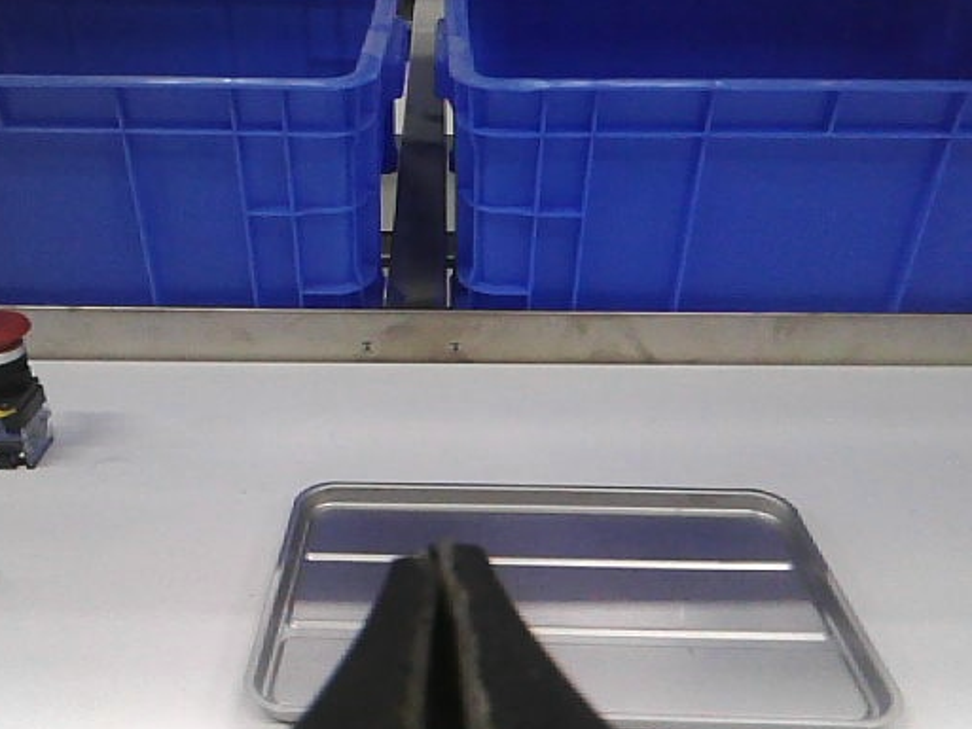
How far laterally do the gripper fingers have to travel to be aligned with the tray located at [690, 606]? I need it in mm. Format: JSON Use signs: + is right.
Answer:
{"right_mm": 107}
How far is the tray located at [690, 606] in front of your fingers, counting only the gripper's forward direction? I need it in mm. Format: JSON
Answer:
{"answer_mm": 235}
